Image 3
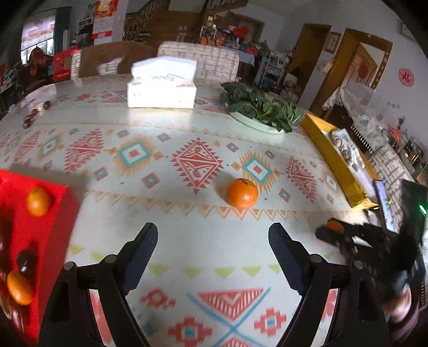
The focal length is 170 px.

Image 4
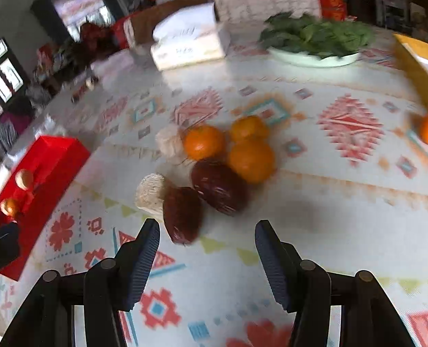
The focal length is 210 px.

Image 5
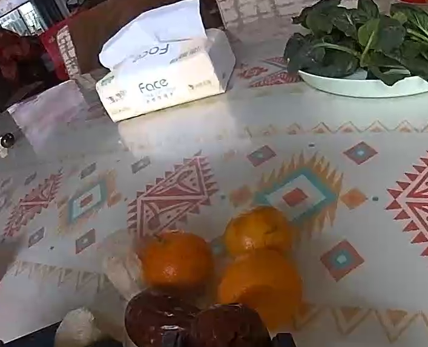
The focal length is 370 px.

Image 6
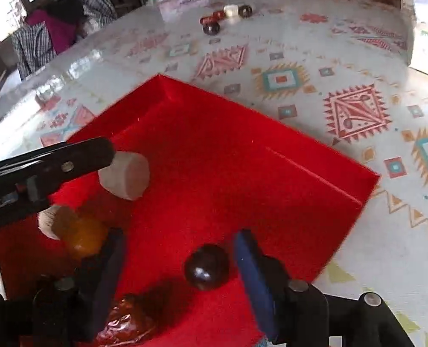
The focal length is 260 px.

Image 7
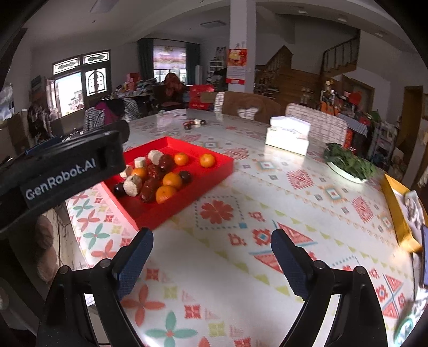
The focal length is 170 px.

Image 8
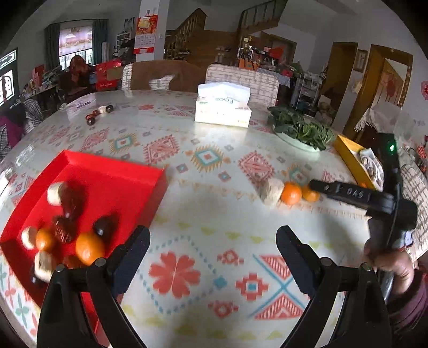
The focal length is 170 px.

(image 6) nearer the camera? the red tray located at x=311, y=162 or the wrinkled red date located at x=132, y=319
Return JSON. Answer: {"answer": "wrinkled red date"}
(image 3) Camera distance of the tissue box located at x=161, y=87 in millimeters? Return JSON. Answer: {"answer_mm": 266}
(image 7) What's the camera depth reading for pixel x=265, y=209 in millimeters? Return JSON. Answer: {"answer_mm": 268}
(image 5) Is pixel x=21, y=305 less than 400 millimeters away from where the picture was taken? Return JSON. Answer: {"answer": true}
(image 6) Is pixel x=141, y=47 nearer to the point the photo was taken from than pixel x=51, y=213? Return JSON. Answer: {"answer": false}
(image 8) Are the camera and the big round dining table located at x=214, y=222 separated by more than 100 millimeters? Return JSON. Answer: {"answer": true}
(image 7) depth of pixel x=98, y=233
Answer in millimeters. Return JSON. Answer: {"answer_mm": 208}
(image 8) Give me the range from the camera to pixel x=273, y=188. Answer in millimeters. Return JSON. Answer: {"answer_mm": 219}
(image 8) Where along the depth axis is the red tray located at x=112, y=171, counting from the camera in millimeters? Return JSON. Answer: {"answer_mm": 224}
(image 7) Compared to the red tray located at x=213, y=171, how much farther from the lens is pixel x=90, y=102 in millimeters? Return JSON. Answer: {"answer_mm": 3115}
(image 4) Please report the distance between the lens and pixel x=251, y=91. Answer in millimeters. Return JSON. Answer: {"answer_mm": 245}
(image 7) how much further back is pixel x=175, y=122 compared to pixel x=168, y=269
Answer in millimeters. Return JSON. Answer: {"answer_mm": 548}
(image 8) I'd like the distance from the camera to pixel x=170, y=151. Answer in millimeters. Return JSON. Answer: {"answer_mm": 297}
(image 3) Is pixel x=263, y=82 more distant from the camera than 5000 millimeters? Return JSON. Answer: {"answer": false}
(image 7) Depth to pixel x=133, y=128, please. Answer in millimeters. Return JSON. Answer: {"answer_mm": 663}
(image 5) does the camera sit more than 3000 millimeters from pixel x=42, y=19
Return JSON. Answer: {"answer": true}
